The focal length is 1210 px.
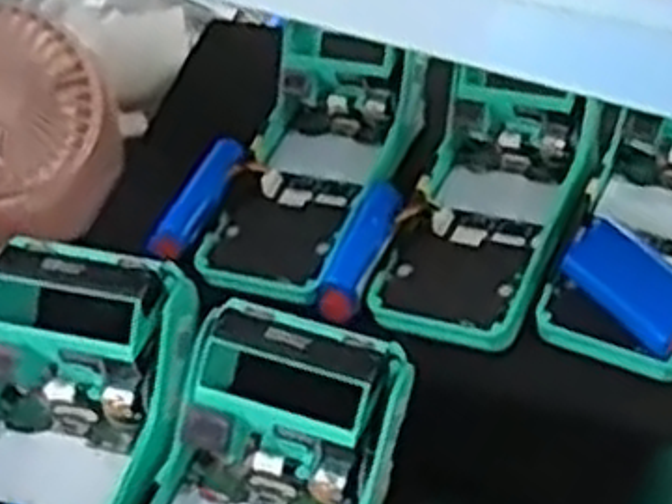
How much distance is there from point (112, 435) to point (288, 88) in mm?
266

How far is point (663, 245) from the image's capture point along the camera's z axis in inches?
22.90

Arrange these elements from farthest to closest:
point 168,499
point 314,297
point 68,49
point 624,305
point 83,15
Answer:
point 83,15, point 68,49, point 314,297, point 624,305, point 168,499

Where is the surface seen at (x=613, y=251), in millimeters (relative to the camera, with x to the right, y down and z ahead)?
(132, 0, 567)

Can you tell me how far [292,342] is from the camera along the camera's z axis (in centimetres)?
42.8

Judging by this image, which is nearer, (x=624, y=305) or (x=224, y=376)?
(x=224, y=376)

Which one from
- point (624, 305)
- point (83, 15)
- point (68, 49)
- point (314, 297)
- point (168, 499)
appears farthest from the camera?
point (83, 15)

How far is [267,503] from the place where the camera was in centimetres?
45.2

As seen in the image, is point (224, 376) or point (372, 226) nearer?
point (224, 376)

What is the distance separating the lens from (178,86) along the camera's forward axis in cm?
76.9

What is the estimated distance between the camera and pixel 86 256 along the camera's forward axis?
0.47 metres

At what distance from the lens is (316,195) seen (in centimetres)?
66.0

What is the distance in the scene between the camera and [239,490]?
451mm

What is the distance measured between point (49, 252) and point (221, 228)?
0.19 m

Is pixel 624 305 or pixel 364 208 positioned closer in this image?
pixel 624 305

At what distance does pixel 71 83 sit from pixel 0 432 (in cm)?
31.5

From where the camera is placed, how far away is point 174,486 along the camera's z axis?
1.469ft

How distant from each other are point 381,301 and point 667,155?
6.55 inches

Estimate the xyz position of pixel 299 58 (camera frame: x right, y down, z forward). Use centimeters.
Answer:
(-2.0, -10.8, 67.9)

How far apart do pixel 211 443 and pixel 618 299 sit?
0.21m

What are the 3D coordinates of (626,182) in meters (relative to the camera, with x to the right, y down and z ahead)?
(0.152, -0.037, 0.624)

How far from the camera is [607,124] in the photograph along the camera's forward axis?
62.0cm
